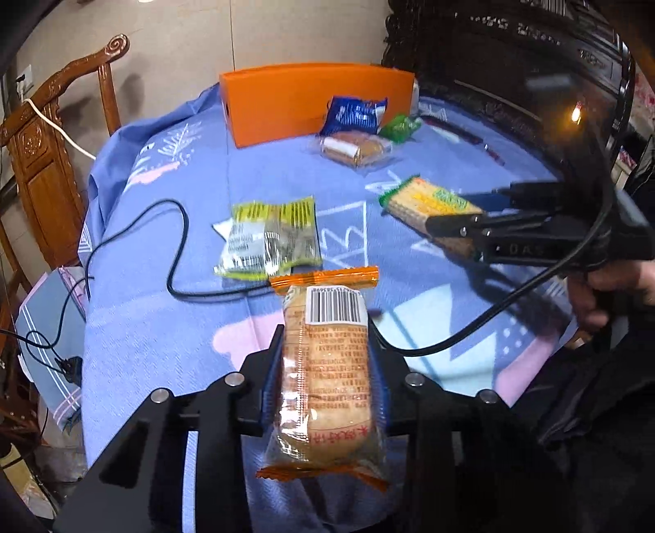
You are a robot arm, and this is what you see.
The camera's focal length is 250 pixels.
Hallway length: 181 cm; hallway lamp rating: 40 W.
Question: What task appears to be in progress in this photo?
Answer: Packaged snacks on a table appear to be being picked up with a gripper.

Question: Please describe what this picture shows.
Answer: A black gripper is positioned at a table covered with a blue cloth, on which there are several wrapped snacks and an orange box, while a person's hand holds a black device at the right.

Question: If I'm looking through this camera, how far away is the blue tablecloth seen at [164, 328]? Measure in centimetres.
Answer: Roughly 15.3 cm

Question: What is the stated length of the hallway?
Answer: 181 cm

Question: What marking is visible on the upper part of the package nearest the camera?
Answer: A black-and-white barcode is printed on the upper part of the package.

